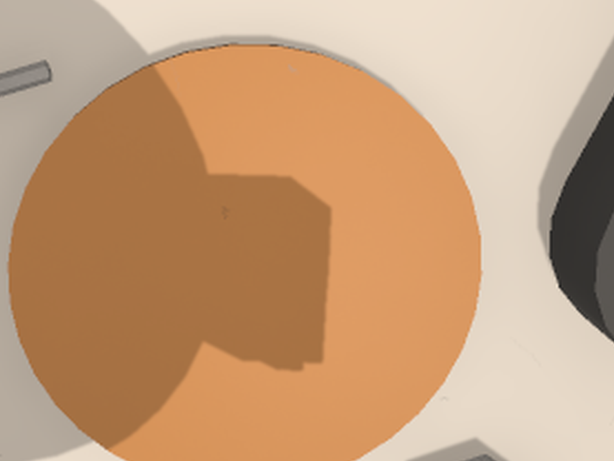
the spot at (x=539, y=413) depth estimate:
18 centimeters
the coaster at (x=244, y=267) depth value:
15 centimeters
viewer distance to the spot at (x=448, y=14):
15 centimeters
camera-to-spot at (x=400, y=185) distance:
15 centimeters
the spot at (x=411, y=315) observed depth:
16 centimeters
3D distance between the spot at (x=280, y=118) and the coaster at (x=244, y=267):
3 centimeters
